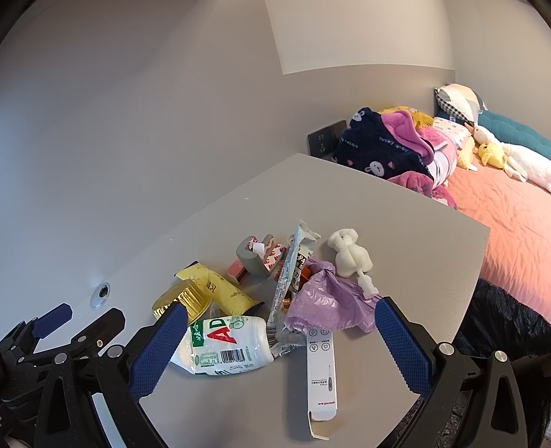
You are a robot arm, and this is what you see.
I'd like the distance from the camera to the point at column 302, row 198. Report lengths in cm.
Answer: It's about 43.1 centimetres away.
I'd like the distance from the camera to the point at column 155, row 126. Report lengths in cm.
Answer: It's about 34.9 centimetres away.
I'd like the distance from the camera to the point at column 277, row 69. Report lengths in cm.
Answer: It's about 44.5 centimetres away.
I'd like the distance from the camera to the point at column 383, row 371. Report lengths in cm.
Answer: It's about 17.7 centimetres away.
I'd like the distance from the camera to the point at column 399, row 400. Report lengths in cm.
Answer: It's about 14.7 centimetres away.
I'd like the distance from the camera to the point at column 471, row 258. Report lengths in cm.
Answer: It's about 24.0 centimetres away.
